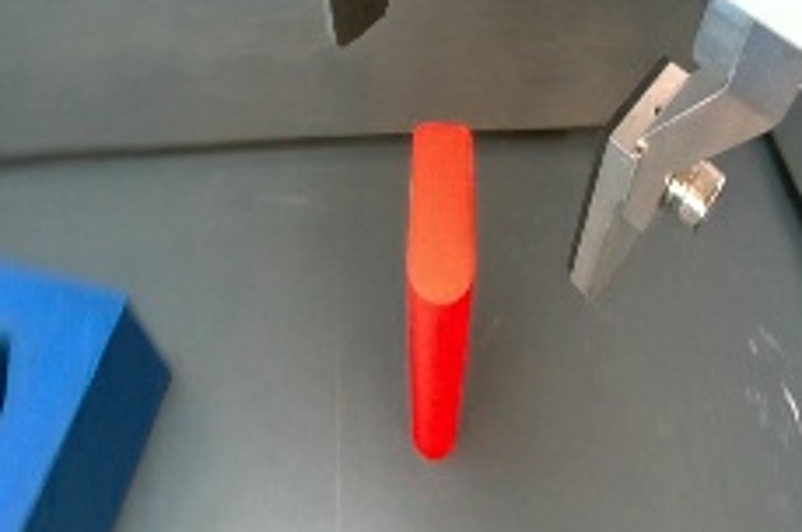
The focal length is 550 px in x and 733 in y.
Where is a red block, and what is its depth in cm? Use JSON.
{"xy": [443, 208], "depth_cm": 16.9}
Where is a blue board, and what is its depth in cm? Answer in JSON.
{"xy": [85, 386], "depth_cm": 19.3}
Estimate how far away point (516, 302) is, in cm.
27.2
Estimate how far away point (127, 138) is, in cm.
29.9
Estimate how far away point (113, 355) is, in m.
0.21
